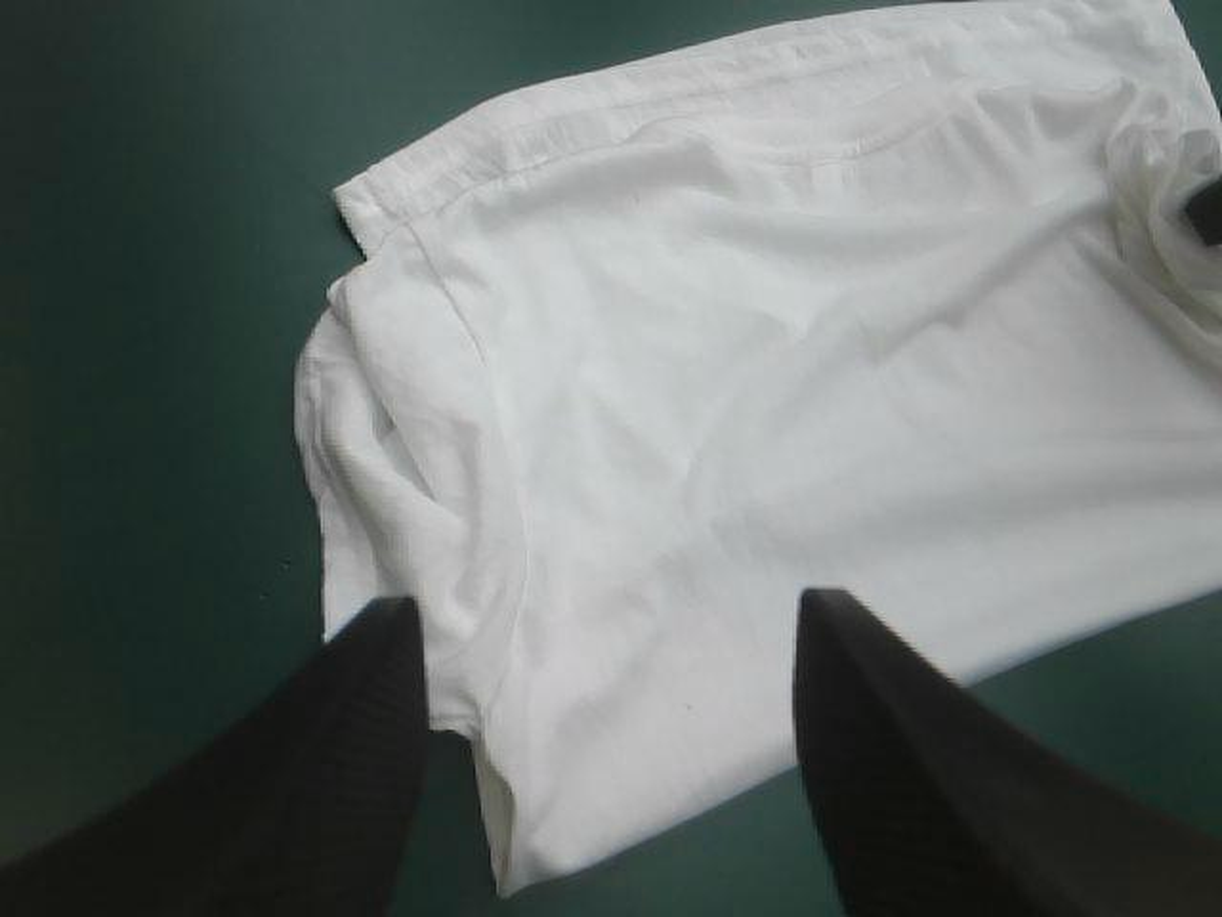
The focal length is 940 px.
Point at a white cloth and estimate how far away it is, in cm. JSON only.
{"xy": [715, 329], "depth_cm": 40.0}
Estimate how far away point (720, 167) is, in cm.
42.1
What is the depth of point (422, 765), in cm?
11.7
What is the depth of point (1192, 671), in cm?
39.1
